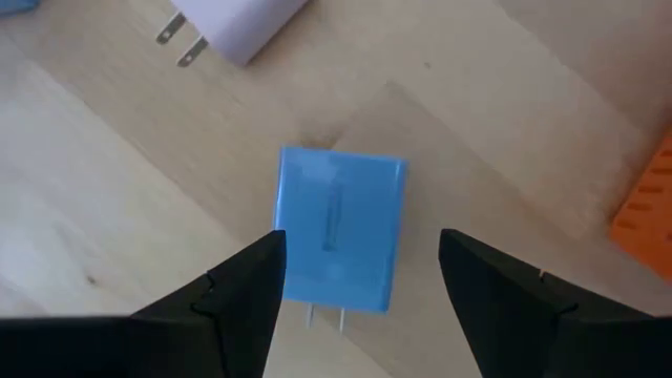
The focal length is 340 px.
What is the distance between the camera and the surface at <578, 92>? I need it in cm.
12.8cm

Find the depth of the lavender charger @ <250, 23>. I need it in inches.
4.7in

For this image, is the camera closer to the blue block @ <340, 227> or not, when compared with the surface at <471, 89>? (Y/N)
Y

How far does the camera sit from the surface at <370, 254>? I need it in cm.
10.7cm

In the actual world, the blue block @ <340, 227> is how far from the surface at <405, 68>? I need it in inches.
2.8in

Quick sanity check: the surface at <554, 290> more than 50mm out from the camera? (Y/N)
Y

